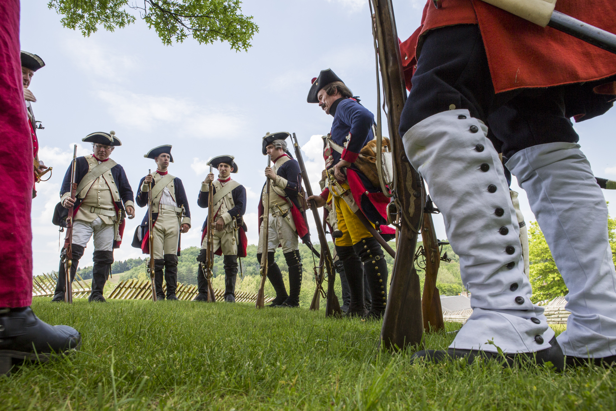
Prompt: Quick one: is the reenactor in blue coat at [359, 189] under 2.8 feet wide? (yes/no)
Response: yes

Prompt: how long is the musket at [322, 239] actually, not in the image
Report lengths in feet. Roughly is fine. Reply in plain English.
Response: Best guess, 5 feet.

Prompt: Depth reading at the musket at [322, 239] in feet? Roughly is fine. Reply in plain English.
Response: Roughly 11 feet.

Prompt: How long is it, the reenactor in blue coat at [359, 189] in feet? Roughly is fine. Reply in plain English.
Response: close to 6 feet

